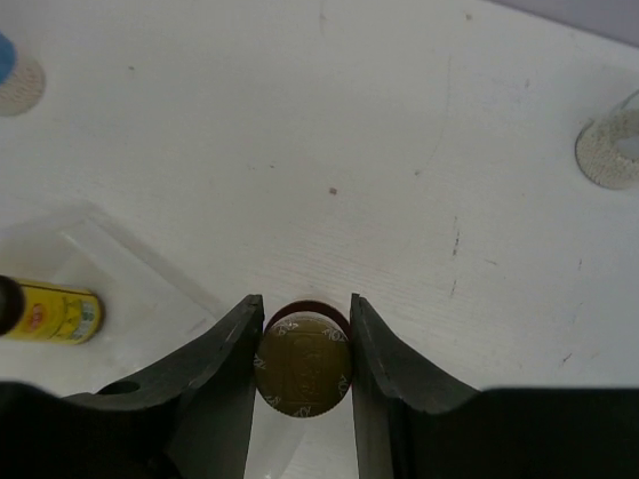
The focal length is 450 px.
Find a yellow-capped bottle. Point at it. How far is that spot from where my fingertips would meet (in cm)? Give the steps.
Where the fingertips would meet: pixel (307, 304), depth ≈ 14.9 cm
Yellow-capped bottle: pixel (1, 305), depth ≈ 24.3 cm
Ahead = object depth - fingertip depth = 24.3 - 14.9 = 9.4 cm
Right of the fingertips ≈ -17.2 cm
Down from the fingertips ≈ 1.1 cm
Distance = sqrt(ahead^2 + right^2 + down^2) = sqrt(9.4^2 + (-17.2)^2 + 1.1^2) = 19.6 cm
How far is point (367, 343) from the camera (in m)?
0.102
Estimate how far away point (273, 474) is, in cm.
34.4
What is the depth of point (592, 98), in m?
0.396
